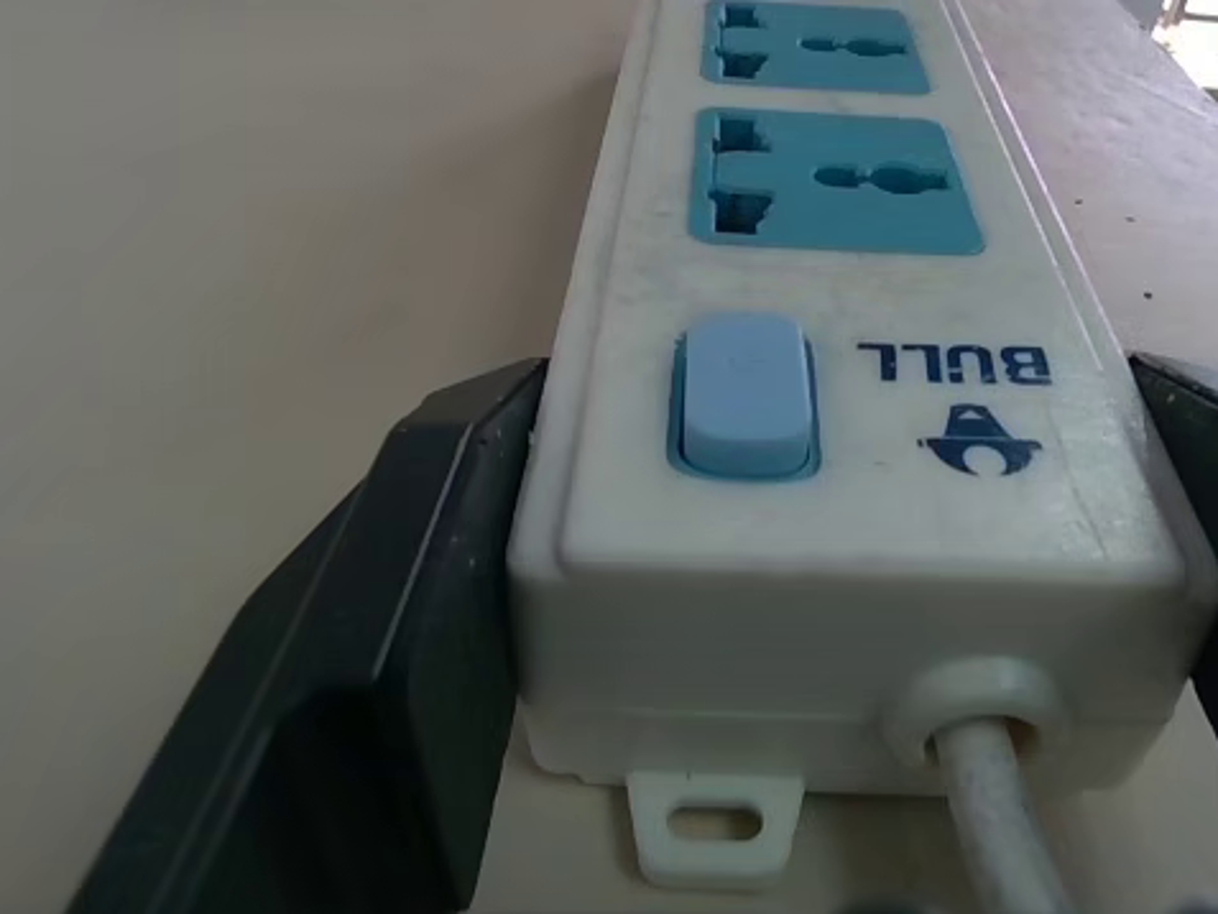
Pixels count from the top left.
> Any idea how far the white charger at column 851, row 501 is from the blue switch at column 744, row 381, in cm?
1.4 cm
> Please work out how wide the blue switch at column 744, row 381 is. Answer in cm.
1.2 cm
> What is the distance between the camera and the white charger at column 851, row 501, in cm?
8.2 cm
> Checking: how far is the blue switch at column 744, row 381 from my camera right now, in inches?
3.5 in
